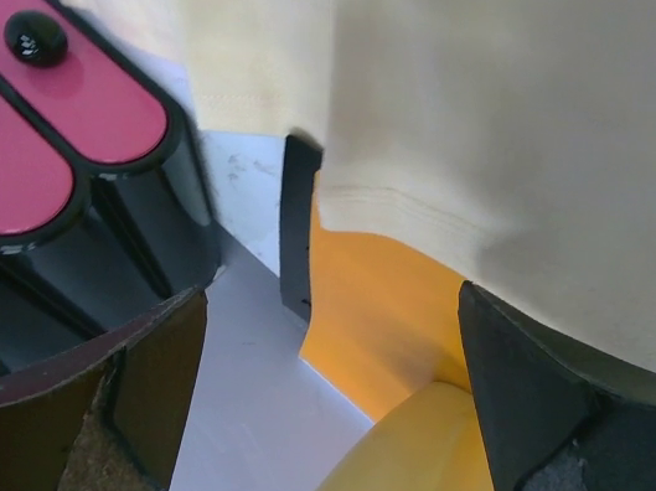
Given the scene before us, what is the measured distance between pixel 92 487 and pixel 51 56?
261 mm

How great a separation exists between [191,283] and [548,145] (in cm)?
33.8

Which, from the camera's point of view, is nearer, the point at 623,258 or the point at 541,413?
the point at 541,413

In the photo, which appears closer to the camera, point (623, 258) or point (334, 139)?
point (623, 258)

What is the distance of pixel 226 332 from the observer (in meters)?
0.408

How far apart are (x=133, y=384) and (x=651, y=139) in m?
0.113

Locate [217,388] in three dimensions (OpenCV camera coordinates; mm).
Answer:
(-87, 113, 388)

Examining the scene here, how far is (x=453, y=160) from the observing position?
0.139 m

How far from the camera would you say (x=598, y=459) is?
7.0 cm

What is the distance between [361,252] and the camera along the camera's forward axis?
0.211 meters

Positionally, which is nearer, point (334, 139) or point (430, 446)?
point (334, 139)

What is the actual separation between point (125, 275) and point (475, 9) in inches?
11.07

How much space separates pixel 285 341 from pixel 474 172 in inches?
11.72

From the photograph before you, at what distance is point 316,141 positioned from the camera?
0.595 feet

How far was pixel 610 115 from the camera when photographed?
0.316 ft

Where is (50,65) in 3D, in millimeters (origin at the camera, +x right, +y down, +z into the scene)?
(-155, -101, 269)

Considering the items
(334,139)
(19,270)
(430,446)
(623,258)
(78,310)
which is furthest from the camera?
(78,310)

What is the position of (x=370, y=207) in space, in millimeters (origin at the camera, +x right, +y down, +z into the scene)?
(14, -13, 164)

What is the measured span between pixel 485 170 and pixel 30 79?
25.9cm

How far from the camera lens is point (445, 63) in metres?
0.118

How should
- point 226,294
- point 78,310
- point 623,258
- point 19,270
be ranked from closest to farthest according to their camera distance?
point 623,258 < point 19,270 < point 78,310 < point 226,294

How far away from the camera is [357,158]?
6.20 inches

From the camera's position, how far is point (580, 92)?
0.320ft
